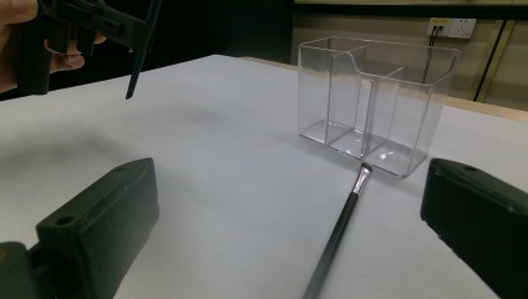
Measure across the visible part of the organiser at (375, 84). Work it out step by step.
Actual size ≈ 11.6 cm
Edge pixels: (368, 160), (380, 41)
Size in the image = √((380 − 368)² + (160 − 41)²) = 120 px
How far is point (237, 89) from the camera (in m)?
0.47
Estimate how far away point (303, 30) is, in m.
1.71
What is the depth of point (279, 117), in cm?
36.1
